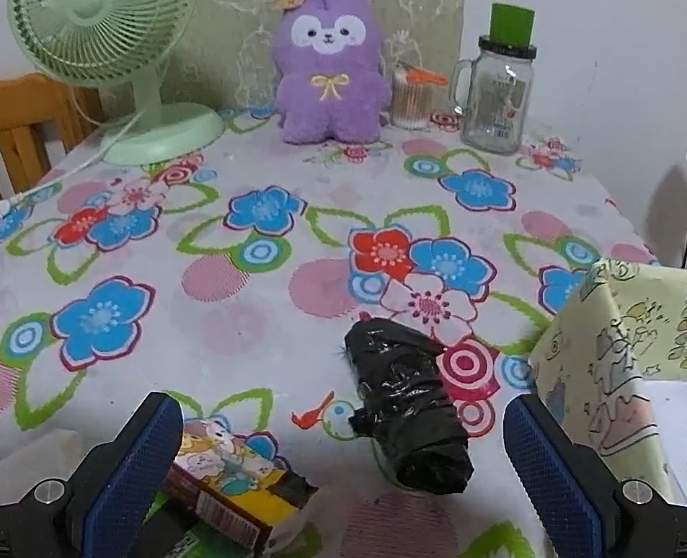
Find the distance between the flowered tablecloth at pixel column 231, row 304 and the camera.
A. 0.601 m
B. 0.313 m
B. 0.313 m

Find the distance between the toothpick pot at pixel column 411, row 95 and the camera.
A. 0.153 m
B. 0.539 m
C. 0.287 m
B. 0.539 m

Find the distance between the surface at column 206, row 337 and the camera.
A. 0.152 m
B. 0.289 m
B. 0.289 m

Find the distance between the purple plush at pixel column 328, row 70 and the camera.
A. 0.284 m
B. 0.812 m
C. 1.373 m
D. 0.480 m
D. 0.480 m

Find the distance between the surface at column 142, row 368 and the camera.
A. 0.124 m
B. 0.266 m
B. 0.266 m

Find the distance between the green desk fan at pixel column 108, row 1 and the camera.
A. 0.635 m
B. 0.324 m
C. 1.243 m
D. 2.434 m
B. 0.324 m

